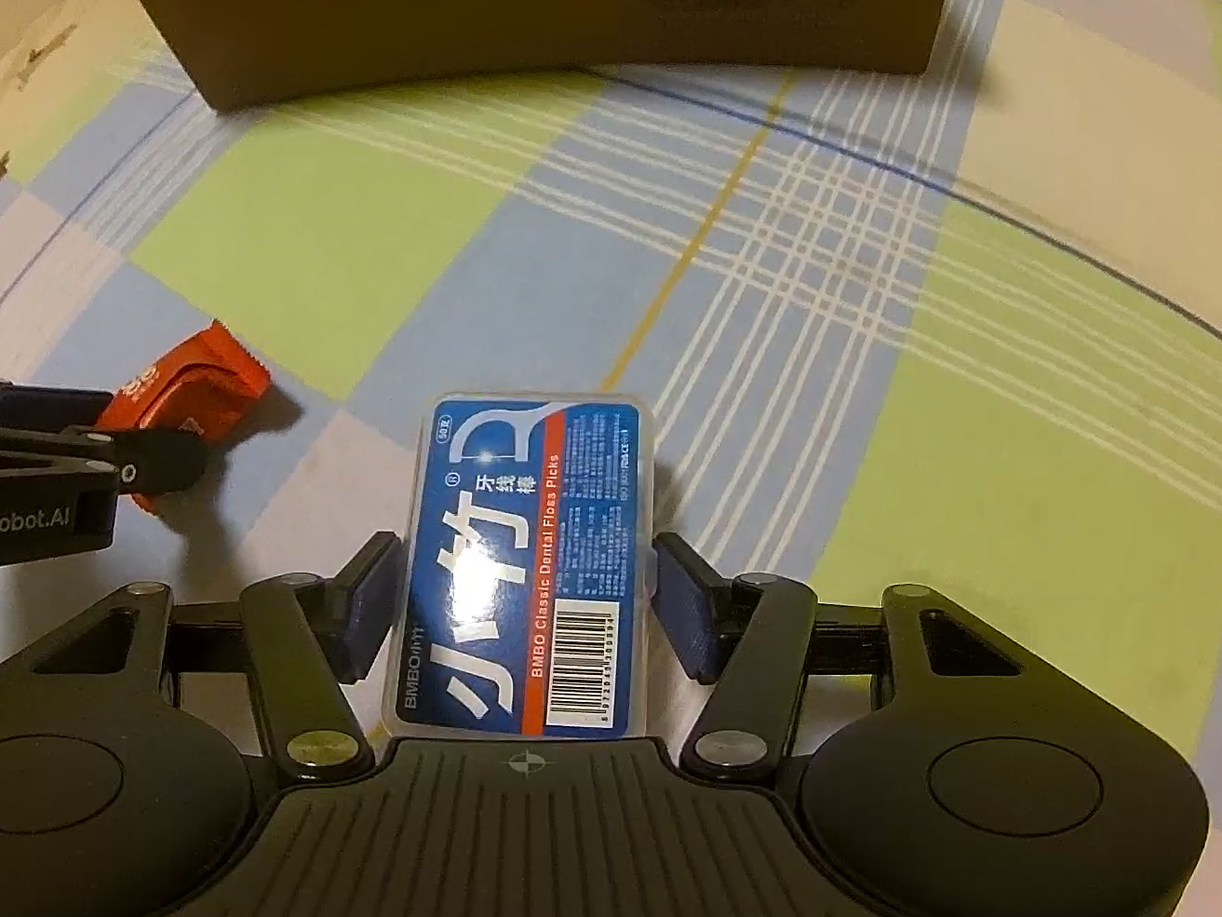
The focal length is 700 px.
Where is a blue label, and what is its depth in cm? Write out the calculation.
Pixel: (519, 625)
Edges: (412, 563), (637, 571)
Size in pixels = sqrt((637 - 412)**2 + (571 - 563)**2) = 225 px
Real size ~ 4.3 cm
Distance from the camera = focal length * real size / size in pixels = 700 * 4.3 / 225 = 13.4 cm
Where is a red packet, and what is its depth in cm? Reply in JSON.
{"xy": [209, 381], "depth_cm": 20.1}
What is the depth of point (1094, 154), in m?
0.21
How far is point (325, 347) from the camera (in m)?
0.23
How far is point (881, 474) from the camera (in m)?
0.18
